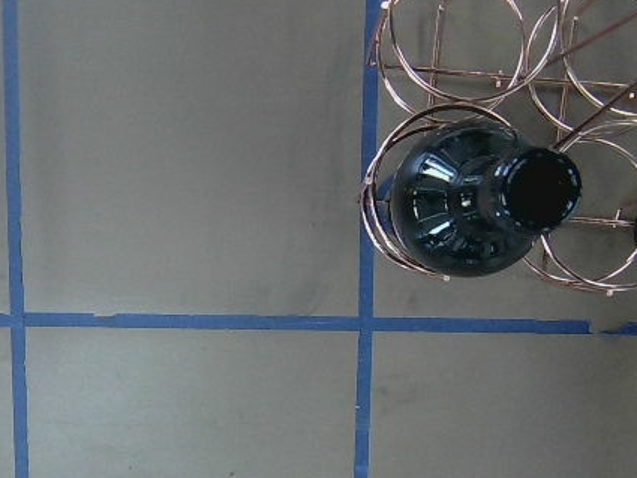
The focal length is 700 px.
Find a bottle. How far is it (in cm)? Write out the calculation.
Location: (469, 206)
Opposite edges: (443, 273), (515, 130)
Span in pixels = sqrt((515 - 443)^2 + (273 - 130)^2) = 160 px
Actual span: about 7.0 cm
Depth = focal length * actual span / span in pixels = 700 * 7.0 / 160 = 30.6 cm
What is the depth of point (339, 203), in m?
0.478
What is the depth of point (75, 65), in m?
0.471
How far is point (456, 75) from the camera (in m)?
0.465
